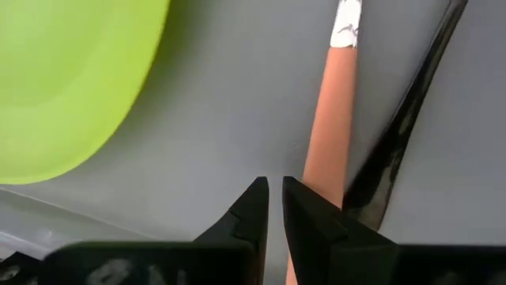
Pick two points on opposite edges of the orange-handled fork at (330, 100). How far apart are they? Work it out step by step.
Real size ≈ 1.1 cm
Opposite edges: (318, 99), (352, 103)
Size in the image = sqrt((352 - 318)^2 + (103 - 99)^2) = 34 px
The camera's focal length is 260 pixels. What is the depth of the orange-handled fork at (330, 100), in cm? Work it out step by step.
Depth = focal length * real size / size in the image = 260 * 1.1 / 34 = 8.4 cm
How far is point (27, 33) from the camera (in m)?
0.127
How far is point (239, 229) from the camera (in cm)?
6.1
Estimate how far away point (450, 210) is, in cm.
9.7
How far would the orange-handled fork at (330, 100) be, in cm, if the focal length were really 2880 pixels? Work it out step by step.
Depth = focal length * real size / size in the image = 2880 * 1.1 / 34 = 93.2 cm
